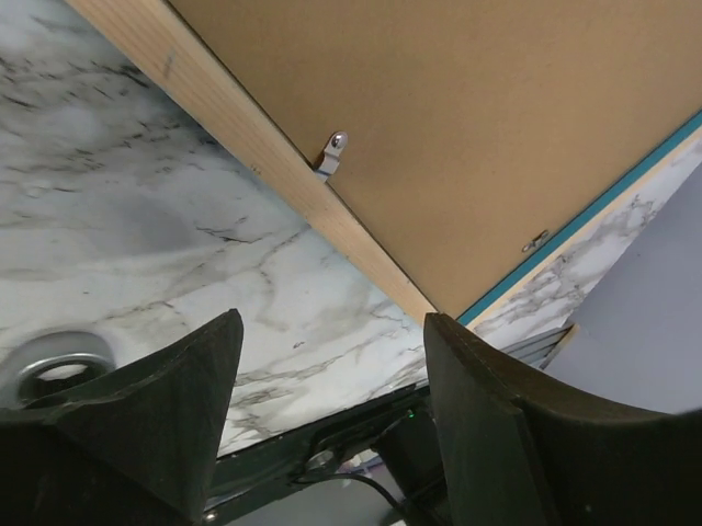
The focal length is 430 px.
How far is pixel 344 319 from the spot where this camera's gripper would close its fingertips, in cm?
11.0

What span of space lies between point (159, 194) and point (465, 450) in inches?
4.75

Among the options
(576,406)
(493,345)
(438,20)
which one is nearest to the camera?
(576,406)

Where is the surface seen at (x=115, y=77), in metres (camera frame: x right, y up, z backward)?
(-0.064, 0.051, -0.113)

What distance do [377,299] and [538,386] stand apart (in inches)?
7.24

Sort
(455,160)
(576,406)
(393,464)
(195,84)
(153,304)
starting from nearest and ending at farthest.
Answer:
(576,406), (195,84), (153,304), (455,160), (393,464)

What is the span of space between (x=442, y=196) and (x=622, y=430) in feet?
0.576

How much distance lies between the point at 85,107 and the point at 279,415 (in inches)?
9.34

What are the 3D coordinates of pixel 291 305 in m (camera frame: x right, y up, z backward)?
(-0.032, -0.019, -0.221)

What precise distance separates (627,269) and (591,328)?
94mm

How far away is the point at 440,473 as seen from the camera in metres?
0.371

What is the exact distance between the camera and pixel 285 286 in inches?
8.24

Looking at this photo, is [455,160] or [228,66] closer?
[228,66]

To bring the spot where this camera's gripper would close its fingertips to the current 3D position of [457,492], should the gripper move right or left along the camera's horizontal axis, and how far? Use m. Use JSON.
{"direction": "right", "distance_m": 0.032}

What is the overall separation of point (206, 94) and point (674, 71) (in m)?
0.276

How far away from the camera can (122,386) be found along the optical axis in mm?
82

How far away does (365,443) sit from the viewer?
41.0 cm

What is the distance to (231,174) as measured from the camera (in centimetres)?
15.2

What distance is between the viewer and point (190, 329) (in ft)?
0.635

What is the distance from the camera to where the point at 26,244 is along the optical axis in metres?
0.130

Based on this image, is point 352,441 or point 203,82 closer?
point 203,82

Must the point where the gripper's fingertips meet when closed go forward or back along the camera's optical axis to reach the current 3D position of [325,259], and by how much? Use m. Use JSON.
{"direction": "forward", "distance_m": 0.062}

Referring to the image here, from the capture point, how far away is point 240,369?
237 mm

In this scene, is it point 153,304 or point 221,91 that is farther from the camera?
point 153,304

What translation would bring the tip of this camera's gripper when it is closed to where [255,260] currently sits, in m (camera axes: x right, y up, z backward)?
(-0.036, 0.022, -0.037)

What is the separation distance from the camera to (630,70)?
0.225 metres

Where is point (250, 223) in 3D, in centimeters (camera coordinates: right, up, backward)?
(-4.1, 1.8, -17.1)
